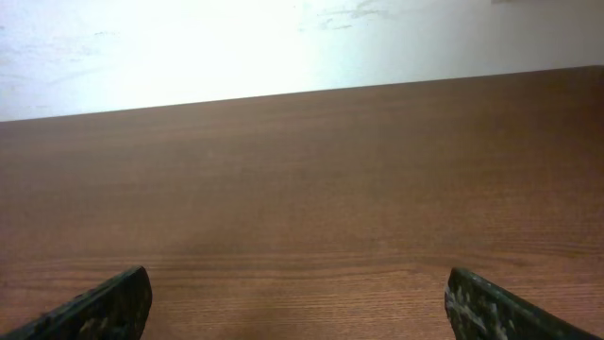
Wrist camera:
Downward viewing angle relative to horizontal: 37 degrees
